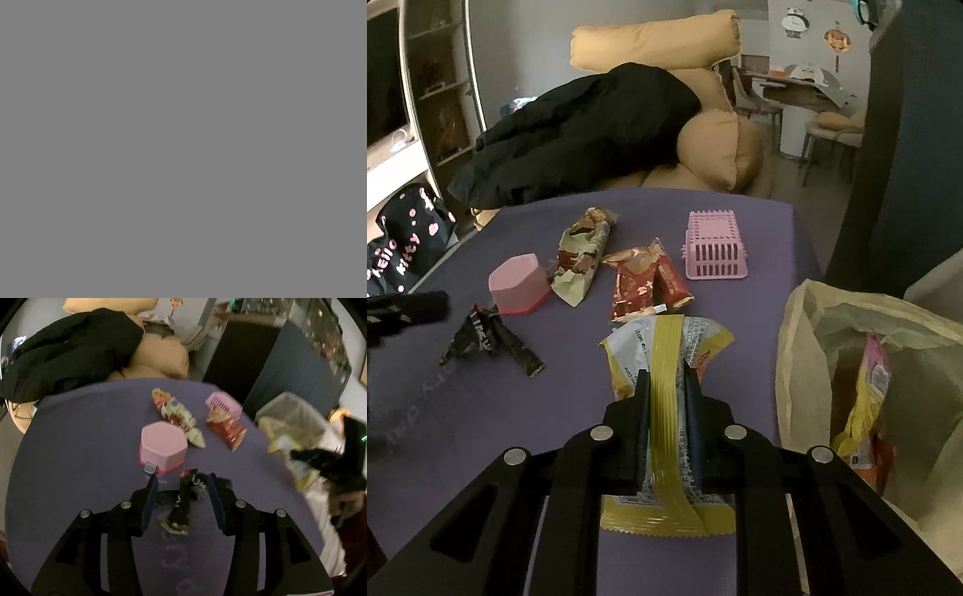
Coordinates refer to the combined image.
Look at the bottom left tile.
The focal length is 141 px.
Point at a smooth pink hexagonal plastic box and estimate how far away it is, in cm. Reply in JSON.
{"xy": [163, 444], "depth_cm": 16.9}
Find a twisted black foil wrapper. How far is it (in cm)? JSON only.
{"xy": [183, 504], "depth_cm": 13.3}
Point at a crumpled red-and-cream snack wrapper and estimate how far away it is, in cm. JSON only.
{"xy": [178, 415], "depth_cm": 23.7}
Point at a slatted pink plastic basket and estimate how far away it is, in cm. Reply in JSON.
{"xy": [223, 406], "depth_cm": 29.7}
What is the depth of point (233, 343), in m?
0.535
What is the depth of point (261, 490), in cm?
19.5
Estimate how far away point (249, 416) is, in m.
0.534
